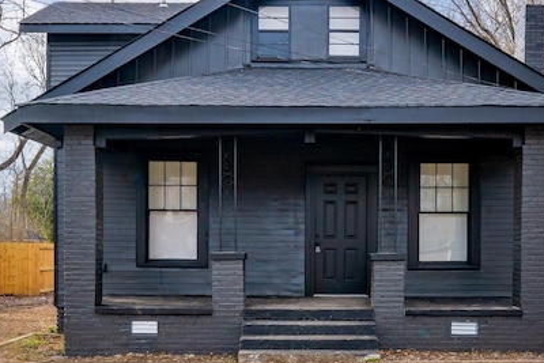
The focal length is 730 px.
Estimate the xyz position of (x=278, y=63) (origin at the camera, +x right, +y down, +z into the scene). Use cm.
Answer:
(10, -192, 1178)

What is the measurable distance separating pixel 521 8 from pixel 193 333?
20535 mm

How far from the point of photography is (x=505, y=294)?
11.3m

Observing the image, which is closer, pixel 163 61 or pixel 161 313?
pixel 161 313

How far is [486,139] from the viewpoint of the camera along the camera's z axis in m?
10.6

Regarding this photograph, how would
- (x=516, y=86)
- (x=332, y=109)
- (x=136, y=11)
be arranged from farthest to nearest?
(x=136, y=11), (x=516, y=86), (x=332, y=109)

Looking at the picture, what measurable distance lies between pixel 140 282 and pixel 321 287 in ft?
9.42

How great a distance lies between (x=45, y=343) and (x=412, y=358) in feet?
18.4

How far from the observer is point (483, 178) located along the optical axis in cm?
1142

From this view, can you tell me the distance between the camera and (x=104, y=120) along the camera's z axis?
31.5 ft

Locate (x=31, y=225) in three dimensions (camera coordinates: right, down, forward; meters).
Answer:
(-12.80, 2.32, 39.55)

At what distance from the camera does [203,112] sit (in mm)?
9579

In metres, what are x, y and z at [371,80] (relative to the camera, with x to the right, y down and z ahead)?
(1.53, -1.54, 10.99)

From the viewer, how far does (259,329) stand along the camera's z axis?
9.69 meters

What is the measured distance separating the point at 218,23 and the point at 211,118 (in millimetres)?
2696

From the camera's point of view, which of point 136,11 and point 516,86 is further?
point 136,11

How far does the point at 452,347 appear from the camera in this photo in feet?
32.1

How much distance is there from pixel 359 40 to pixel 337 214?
286cm

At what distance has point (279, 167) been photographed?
11.6m

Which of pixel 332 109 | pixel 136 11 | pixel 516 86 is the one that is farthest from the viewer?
pixel 136 11

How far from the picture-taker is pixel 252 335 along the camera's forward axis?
9676 mm

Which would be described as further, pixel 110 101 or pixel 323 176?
pixel 323 176

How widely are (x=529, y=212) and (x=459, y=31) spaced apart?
317 centimetres
